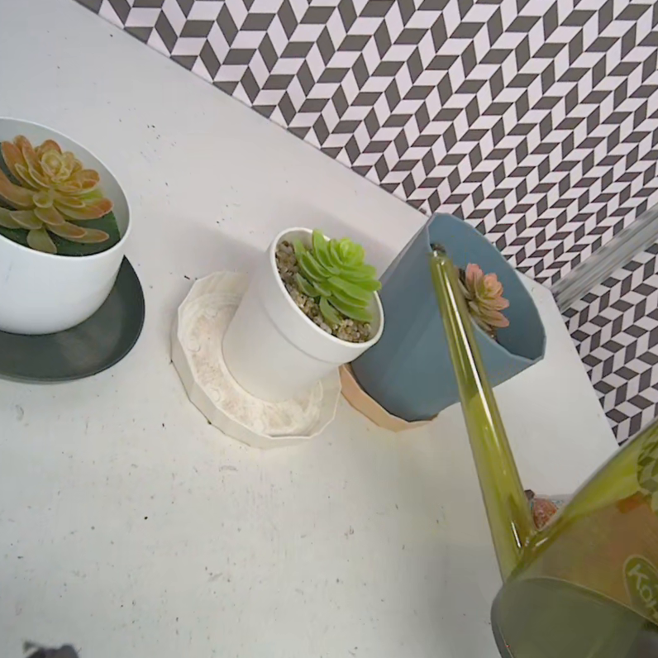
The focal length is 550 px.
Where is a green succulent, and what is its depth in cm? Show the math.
Pixel: (340, 282)
Endpoints: (297, 277), (375, 275)
Apparent span = sqrt((375 - 297)^2 + (277 - 275)^2) = 78 px
Actual span: about 5.2 cm
Distance from the camera = focal length * actual span / apparent span = 550 * 5.2 / 78 = 36.7 cm
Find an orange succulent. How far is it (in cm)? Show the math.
Pixel: (48, 193)
Endpoints: (41, 143), (47, 252)
Apparent span = sqrt((47 - 41)^2 + (252 - 143)^2) = 109 px
Actual span: about 5.5 cm
Distance from the camera = focal length * actual span / apparent span = 550 * 5.5 / 109 = 27.8 cm
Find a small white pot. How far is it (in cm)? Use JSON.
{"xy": [31, 293], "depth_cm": 28.9}
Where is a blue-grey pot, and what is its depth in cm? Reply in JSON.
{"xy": [401, 371], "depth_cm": 45.8}
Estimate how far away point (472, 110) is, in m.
0.73
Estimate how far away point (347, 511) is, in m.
0.41
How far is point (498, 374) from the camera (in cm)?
43.7
